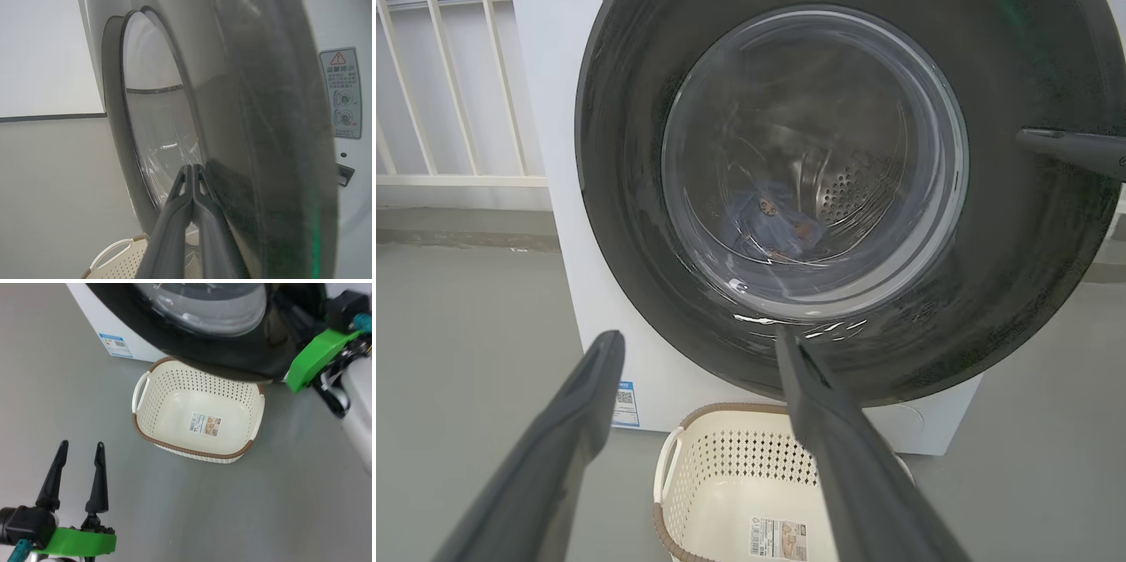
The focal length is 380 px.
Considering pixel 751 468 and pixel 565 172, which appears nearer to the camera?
pixel 565 172

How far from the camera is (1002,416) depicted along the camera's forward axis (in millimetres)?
718

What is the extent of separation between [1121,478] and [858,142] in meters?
0.673

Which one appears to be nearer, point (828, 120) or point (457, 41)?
point (828, 120)

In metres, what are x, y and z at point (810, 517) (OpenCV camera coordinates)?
(0.081, 0.328, 0.535)

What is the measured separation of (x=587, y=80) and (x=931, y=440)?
0.658m

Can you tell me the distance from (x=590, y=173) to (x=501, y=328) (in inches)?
27.41

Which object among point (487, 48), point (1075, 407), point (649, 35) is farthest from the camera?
point (487, 48)

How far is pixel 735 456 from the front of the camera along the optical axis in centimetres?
56.7

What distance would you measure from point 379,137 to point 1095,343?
2123mm

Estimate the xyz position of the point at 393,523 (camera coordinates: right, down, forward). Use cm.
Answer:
(-50.3, 34.6, 46.8)

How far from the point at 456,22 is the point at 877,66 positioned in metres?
1.217

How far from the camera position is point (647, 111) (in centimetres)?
38.0

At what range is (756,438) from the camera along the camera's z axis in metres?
0.556

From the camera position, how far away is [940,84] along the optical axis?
36.3 cm

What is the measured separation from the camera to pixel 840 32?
1.173ft

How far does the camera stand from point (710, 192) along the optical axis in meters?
0.446

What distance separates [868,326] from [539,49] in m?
0.460

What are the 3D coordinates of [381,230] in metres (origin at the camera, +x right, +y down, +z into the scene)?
(-1.359, -0.185, 1.224)

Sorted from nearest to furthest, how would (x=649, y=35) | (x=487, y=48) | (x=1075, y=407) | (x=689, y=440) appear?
(x=649, y=35), (x=689, y=440), (x=1075, y=407), (x=487, y=48)

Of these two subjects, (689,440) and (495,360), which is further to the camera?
(495,360)

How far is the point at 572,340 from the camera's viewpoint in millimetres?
835

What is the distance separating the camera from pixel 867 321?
45.0 centimetres
